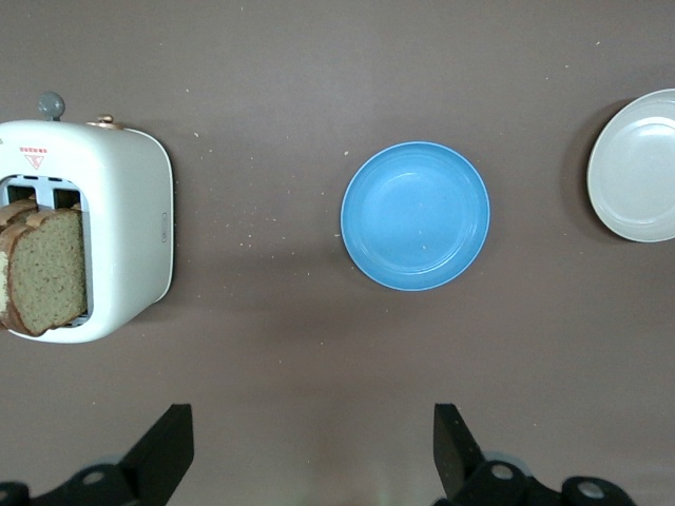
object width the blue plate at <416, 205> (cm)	19.8
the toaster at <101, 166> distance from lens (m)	0.385
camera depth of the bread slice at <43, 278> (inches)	14.3
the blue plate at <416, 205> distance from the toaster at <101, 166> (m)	0.370
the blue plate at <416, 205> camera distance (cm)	55.4
